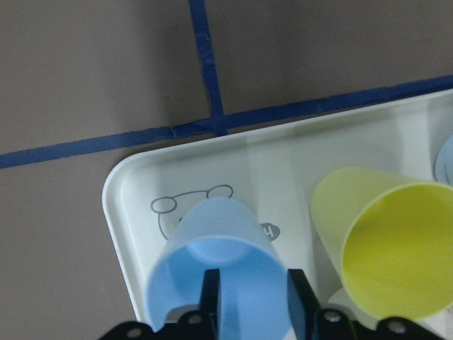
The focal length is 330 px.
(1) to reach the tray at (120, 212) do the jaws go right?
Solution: no
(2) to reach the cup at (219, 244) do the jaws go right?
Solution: no
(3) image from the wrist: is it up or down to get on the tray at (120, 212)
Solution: up
